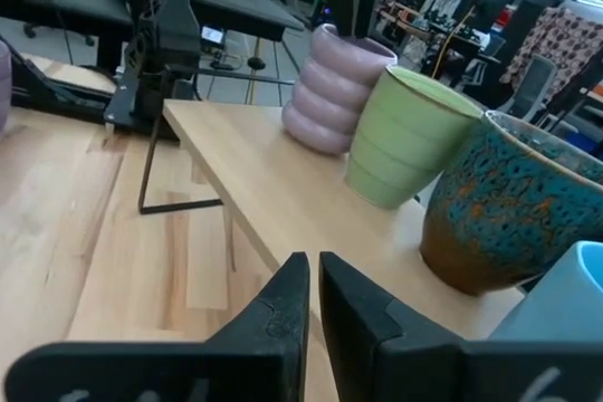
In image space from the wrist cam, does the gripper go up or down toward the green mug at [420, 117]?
up
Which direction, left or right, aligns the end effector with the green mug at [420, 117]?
right
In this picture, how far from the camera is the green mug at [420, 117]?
26.4 centimetres
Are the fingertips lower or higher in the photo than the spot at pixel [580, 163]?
lower
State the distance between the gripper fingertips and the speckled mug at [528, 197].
16.3 centimetres
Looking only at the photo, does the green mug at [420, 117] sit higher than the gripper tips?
yes
